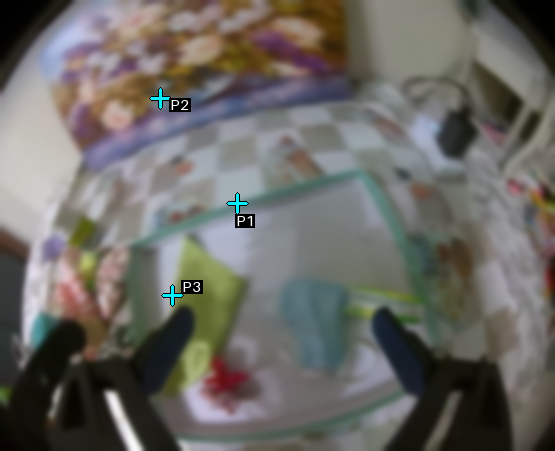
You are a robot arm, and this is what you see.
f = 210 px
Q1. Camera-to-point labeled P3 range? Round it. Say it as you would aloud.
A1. twenty-two centimetres

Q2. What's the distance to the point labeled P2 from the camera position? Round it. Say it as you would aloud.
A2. twenty-seven centimetres

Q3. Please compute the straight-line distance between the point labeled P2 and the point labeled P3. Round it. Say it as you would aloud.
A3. thirty-four centimetres

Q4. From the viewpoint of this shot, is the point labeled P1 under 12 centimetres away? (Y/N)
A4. N

